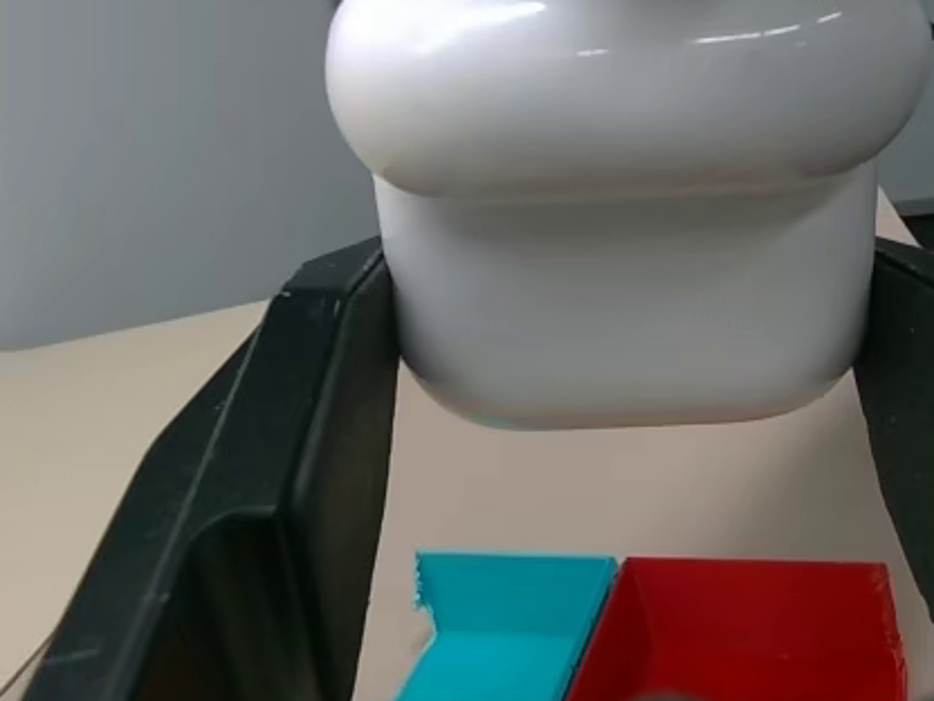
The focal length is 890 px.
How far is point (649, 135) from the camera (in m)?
0.072
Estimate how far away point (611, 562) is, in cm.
27.0
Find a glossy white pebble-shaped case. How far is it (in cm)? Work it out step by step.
Pixel: (629, 207)
Opposite edges: (379, 204), (874, 170)
Size in the image = sqrt((874 - 379)^2 + (204 - 170)^2) = 496 px
Actual size: about 4.6 cm
Depth = focal length * actual size / size in the image = 890 * 4.6 / 496 = 8.3 cm
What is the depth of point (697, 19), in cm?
7.0
